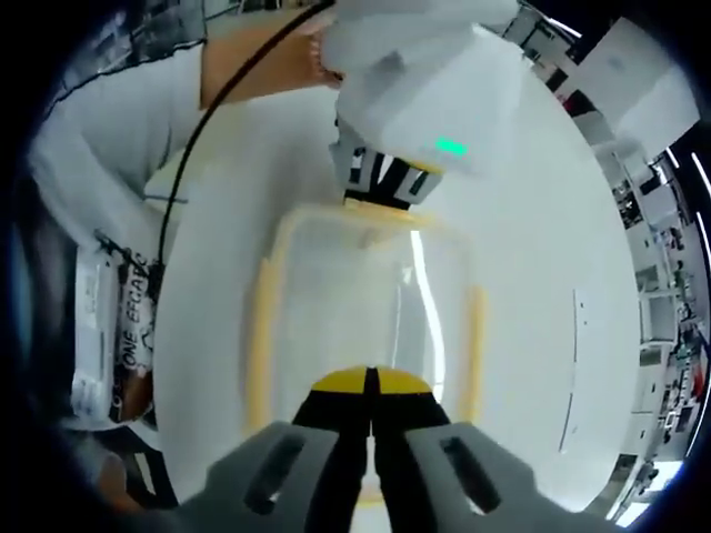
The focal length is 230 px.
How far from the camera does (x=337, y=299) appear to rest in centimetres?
20.9

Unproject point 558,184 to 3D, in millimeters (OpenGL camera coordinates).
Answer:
(411, 180, -358)

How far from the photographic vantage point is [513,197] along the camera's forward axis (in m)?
0.300

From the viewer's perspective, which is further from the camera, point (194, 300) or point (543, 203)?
point (543, 203)

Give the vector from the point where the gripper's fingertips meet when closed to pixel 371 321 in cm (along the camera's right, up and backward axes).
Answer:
(-0.9, 0.6, -8.2)

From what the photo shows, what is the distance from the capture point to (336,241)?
22.4 centimetres

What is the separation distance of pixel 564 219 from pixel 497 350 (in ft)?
1.040

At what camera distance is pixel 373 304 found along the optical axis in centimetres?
21.4

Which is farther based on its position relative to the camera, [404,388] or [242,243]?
[242,243]

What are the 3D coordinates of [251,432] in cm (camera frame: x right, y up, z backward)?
(-10.9, -15.3, -15.7)

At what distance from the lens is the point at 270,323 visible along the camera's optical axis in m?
0.191

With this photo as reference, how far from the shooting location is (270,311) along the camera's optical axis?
194mm

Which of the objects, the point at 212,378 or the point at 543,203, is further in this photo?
the point at 543,203

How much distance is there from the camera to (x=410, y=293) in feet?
0.734

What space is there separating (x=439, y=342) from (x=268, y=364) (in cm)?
16.3

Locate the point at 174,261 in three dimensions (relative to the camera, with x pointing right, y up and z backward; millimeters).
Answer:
(-206, 7, -185)

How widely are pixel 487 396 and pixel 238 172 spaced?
1.256 ft

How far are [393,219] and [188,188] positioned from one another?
0.818 feet

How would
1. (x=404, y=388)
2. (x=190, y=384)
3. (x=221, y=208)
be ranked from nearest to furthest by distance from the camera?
1. (x=404, y=388)
2. (x=190, y=384)
3. (x=221, y=208)

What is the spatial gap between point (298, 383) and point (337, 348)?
0.049 metres

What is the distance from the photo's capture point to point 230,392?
0.165 meters

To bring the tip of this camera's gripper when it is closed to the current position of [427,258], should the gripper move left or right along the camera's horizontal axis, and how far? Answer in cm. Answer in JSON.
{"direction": "right", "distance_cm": 4.9}

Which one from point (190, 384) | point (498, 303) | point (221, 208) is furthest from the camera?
point (498, 303)

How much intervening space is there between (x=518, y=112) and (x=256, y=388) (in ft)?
2.514

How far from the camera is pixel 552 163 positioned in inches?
15.03

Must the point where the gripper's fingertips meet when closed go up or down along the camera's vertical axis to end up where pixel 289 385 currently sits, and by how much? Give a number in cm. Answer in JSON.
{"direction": "down", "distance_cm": 4.9}

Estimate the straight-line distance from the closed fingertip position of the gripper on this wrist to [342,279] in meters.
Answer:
0.104
